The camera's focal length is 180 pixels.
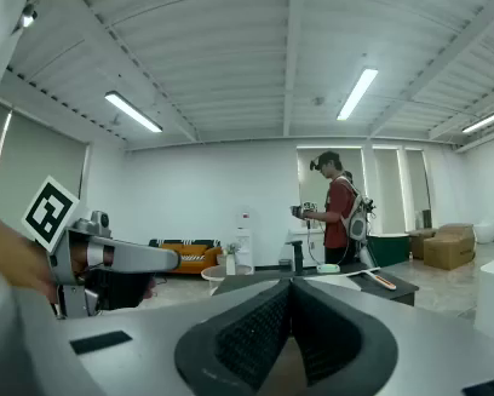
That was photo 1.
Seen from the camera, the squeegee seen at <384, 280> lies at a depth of 0.62m.
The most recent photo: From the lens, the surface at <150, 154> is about 4.25m away.
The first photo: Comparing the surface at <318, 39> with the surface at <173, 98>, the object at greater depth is the surface at <173, 98>.
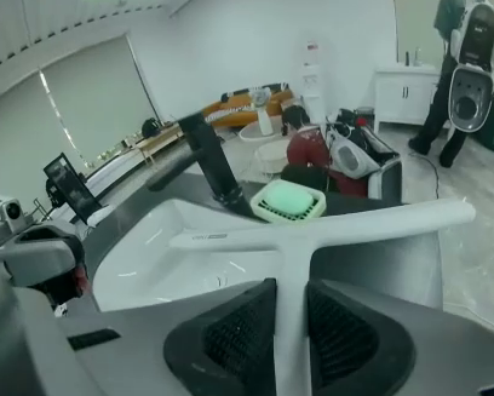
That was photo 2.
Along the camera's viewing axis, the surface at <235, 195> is 0.40m out.
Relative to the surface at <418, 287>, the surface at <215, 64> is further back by 3.10m.
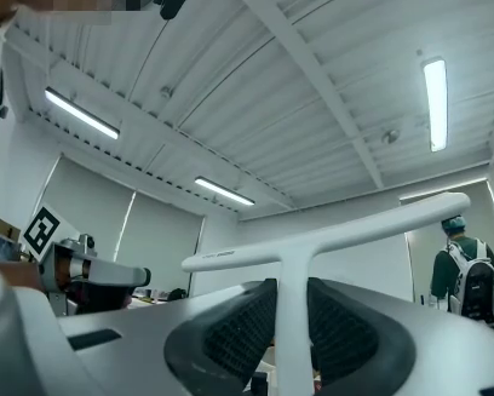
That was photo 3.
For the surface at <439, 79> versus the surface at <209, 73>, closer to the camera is the surface at <439, 79>.
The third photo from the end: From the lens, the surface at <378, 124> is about 2.83m away.
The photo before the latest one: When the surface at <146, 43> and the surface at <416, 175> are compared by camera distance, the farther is the surface at <146, 43>.
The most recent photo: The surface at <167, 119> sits 2.28m from the camera.
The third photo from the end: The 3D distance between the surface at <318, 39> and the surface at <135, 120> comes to 3.48m.
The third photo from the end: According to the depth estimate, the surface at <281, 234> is 3.63m from the camera.
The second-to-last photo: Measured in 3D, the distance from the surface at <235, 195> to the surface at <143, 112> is 4.16m.
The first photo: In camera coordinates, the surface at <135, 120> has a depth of 3.31m.
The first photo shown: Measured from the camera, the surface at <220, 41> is 1.65m away.
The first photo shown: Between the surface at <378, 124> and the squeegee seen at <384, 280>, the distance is 3.49m.
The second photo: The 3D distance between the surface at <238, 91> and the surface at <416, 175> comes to 3.41m.
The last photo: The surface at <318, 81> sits 1.27m from the camera.
